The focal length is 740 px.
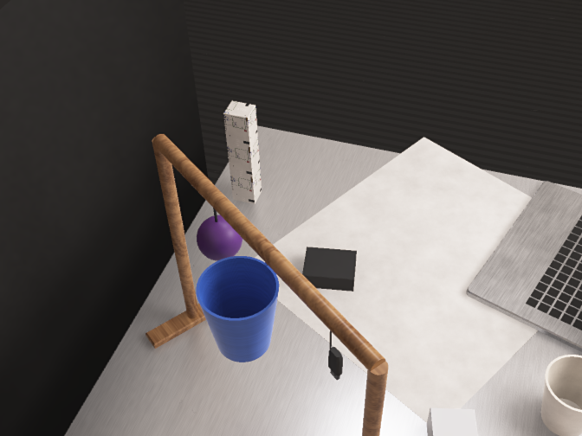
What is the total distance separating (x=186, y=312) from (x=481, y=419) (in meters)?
0.477

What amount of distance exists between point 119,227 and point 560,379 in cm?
78.3

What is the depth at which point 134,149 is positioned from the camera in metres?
1.341

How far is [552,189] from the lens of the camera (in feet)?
4.499

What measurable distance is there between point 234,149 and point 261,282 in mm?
511

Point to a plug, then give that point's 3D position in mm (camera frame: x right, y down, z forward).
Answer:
(335, 362), at (46, 150, 768)

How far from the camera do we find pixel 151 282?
5.057 feet

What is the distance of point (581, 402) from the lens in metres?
1.062

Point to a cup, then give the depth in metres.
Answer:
(239, 298), 0.855 metres

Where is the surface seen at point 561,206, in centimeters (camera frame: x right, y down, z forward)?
(48.3, -2.1, 134.0)

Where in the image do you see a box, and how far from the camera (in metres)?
[243,151], 1.293 metres

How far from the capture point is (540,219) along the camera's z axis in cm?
131.8

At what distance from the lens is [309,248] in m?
1.256

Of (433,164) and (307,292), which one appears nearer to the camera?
(307,292)

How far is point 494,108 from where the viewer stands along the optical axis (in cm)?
258.6

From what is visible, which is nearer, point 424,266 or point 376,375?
point 376,375

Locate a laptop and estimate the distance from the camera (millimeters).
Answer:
[572,269], 1235 millimeters

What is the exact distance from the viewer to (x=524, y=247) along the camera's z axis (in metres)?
1.272

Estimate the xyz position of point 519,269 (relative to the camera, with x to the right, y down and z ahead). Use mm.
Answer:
(377, 85, 1238)

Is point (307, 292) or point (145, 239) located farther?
point (145, 239)

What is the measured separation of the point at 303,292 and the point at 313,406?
0.392 m
